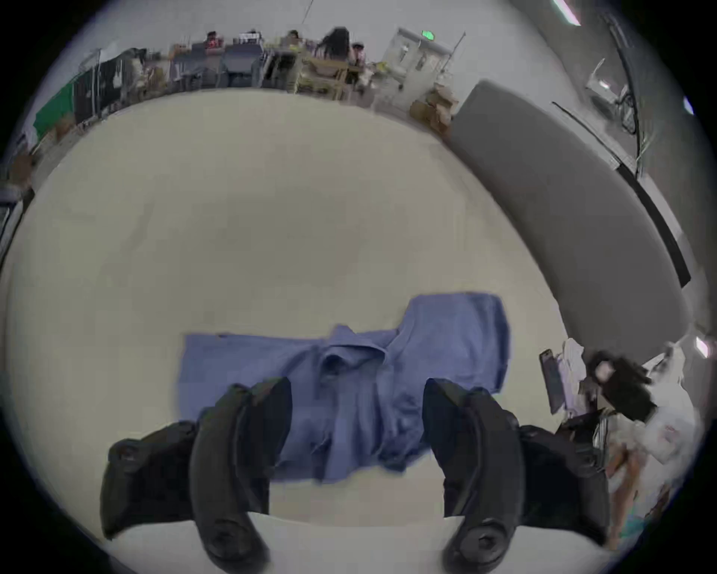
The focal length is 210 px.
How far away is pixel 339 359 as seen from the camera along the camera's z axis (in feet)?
0.735

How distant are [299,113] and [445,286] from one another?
2.513ft

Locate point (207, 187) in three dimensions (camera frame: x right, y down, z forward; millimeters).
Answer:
(-263, -174, 281)

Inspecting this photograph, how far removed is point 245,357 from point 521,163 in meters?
1.103

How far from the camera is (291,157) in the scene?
1.313 feet

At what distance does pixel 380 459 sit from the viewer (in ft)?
0.607

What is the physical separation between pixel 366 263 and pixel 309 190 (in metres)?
0.182

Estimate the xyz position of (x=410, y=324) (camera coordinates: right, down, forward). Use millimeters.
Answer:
(72, 51, 288)

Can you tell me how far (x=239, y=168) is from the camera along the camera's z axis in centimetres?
32.9

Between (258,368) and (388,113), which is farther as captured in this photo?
(388,113)

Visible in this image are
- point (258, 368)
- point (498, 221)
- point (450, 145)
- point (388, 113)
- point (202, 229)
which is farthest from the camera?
point (388, 113)

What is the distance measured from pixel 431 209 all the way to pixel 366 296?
34.2 centimetres

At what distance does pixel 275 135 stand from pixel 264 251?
0.399 metres

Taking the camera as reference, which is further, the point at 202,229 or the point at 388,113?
the point at 388,113

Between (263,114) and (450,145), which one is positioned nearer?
(263,114)

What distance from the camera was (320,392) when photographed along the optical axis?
20.1cm

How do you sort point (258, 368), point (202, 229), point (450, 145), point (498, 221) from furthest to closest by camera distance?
point (450, 145), point (498, 221), point (202, 229), point (258, 368)

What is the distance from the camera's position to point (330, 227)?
0.334 m

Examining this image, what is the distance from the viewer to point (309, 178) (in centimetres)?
38.2

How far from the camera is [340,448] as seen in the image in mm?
173

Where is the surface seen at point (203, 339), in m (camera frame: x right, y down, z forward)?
(-0.166, 0.055, 0.183)

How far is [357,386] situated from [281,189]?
338mm

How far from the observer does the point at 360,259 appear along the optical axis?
12.73 inches
